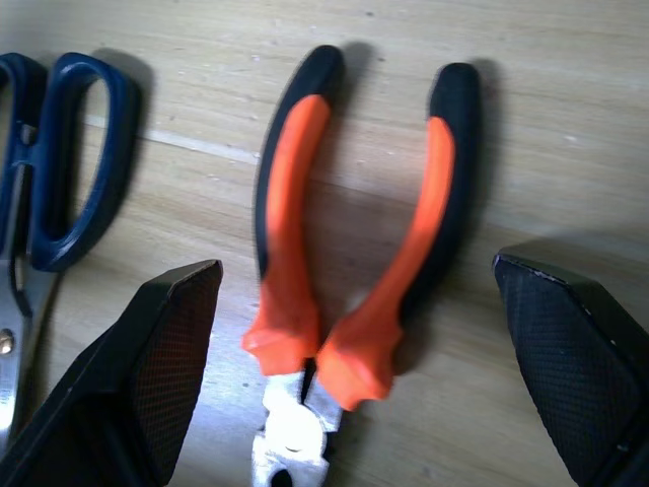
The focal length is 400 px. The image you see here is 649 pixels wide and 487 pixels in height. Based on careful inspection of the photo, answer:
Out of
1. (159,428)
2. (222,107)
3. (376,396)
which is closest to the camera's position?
(159,428)

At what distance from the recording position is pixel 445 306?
0.109 metres

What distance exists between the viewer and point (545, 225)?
0.102 m

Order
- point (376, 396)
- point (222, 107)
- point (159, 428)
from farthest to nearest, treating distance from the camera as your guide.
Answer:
point (222, 107), point (376, 396), point (159, 428)

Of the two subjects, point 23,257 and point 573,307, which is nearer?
point 573,307

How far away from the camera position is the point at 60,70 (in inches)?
5.82

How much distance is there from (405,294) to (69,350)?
0.418 feet

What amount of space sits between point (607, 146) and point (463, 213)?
0.039 meters

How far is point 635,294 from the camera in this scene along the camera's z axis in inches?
3.77

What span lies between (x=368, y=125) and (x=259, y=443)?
0.097 m

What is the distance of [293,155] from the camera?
117mm

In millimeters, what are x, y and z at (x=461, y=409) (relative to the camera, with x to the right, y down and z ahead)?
(39, 44, 105)

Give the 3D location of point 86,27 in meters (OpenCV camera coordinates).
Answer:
(-0.089, -0.084, 0.154)

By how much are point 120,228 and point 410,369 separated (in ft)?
0.366

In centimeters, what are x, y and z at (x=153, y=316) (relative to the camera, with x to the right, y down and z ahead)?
(-2.8, 1.2, 6.8)

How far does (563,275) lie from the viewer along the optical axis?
0.078 metres

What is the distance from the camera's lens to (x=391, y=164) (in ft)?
0.379

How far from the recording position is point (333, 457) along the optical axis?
117 mm

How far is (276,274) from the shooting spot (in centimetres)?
11.4

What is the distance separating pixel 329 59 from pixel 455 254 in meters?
0.067

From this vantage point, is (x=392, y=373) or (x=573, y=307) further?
(x=392, y=373)

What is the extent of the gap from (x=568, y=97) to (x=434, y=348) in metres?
0.075

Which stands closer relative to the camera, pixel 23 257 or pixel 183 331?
pixel 183 331
